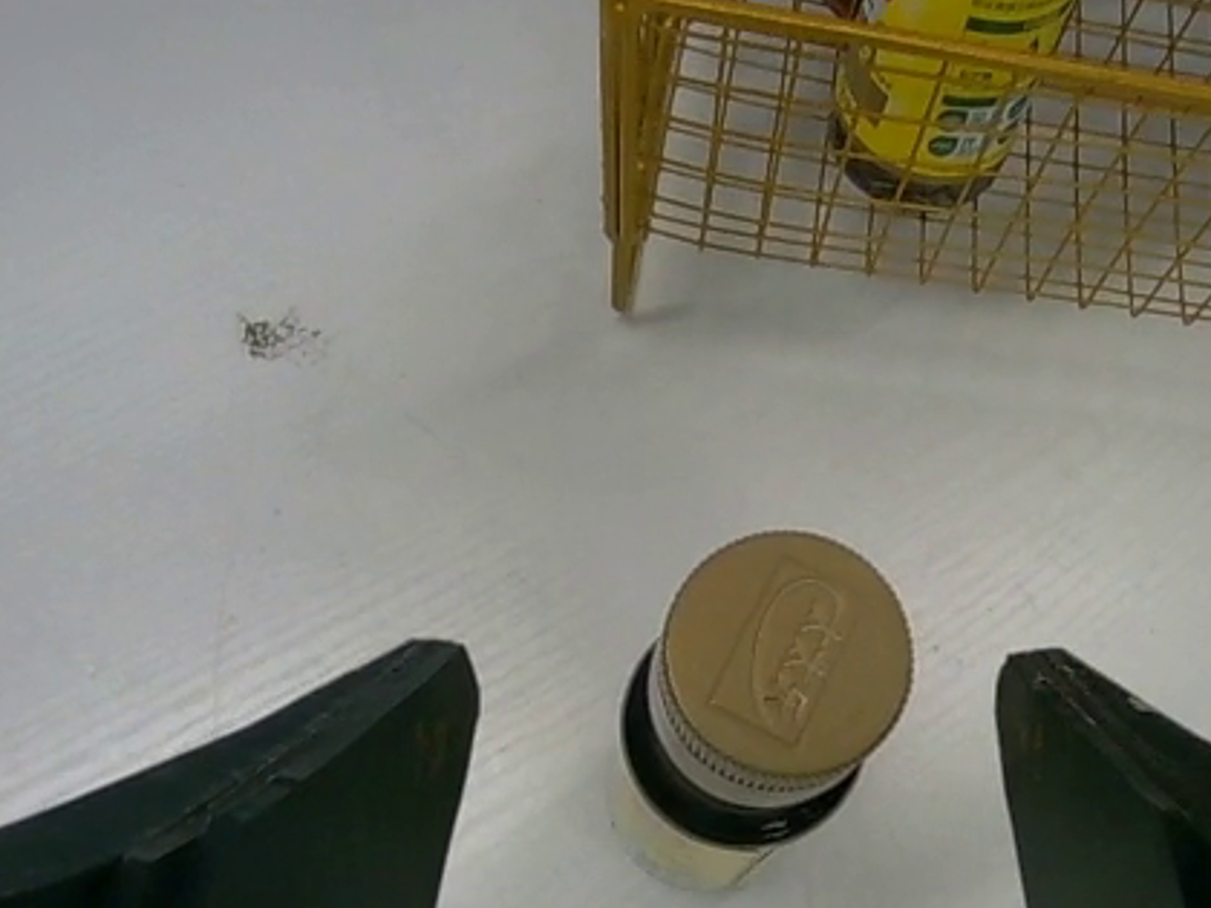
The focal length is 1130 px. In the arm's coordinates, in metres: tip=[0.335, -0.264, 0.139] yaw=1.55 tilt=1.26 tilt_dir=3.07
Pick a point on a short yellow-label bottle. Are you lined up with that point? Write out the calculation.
Short yellow-label bottle: pixel (728, 768)
Spot straight below the gripper: (732, 668)
Offset right in the picture ≈ -0.003 m
Offset up in the picture ≈ -0.017 m
Picture right, in the arm's axes = (cos(yaw), sin(yaw)) = (cos(1.55), sin(1.55)) = (0.021, 1.000)
Picture up, in the arm's axes = (-sin(yaw), cos(yaw)) = (-1.000, 0.021)
Move = offset right * picture right + offset up * picture up = -0.003 * (0.021, 1.000) + (-0.017) * (-1.000, 0.021) = (0.017, -0.003) m
Target = tip + move = (0.335, -0.264) + (0.017, -0.003) = (0.352, -0.267) m
Length of the move = sqrt(0.017^2 + (-0.003)^2) = 0.017 m
Lined up (within 0.02 m)? 0.017 < 0.02, so yes
